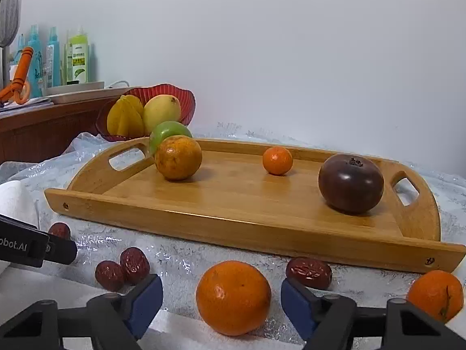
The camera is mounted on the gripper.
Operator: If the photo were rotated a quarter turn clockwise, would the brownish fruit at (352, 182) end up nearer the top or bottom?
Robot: Bottom.
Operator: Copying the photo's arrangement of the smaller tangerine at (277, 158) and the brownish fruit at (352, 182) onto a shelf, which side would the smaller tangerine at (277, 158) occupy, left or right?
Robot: Left.
